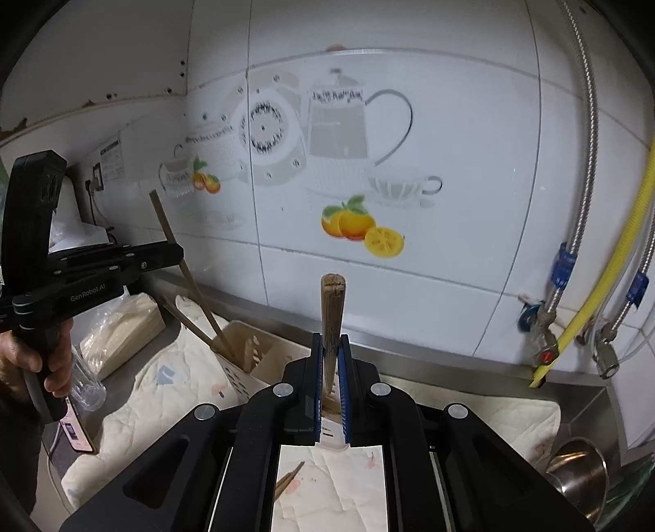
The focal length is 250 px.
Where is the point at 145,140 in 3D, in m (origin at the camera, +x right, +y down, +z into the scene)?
(-0.349, -0.264, 0.338)

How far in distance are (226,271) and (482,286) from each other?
38.9 centimetres

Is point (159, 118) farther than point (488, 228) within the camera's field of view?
Yes

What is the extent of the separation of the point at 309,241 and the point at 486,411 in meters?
0.36

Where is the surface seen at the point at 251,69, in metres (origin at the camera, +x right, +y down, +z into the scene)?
(-0.093, -0.256, 0.220)

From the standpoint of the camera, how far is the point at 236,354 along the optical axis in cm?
31.3

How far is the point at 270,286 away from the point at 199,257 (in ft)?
0.53

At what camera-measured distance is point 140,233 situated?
0.49 meters

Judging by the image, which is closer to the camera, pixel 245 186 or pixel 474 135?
pixel 474 135

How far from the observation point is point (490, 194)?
8.04 inches

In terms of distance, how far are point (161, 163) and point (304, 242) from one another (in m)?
0.32

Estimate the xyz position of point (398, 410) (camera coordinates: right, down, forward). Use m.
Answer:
(0.021, 0.039, 0.064)

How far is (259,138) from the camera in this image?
268 mm

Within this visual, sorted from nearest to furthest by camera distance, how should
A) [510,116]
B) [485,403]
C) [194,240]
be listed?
[510,116] → [485,403] → [194,240]

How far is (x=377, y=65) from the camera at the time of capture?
0.18m

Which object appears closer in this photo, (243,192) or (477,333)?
(477,333)

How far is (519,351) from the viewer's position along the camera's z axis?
26.8 centimetres

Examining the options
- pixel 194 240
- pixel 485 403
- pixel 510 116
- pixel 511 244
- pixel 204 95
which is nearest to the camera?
pixel 510 116

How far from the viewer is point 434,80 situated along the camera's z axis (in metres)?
0.17

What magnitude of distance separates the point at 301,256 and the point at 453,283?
0.20 m

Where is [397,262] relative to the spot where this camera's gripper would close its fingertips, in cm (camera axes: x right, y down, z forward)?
(8.1, -5.4, 15.6)

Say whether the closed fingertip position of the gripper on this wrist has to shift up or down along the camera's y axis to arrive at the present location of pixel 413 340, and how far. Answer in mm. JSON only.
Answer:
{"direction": "down", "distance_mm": 51}

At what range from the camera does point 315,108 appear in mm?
227

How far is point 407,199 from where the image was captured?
0.24 m

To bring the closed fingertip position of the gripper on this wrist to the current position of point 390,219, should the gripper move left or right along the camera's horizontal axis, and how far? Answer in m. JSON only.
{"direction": "right", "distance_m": 0.068}

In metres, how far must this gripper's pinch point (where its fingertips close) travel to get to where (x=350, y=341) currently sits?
0.23

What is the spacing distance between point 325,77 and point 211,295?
1.299 feet
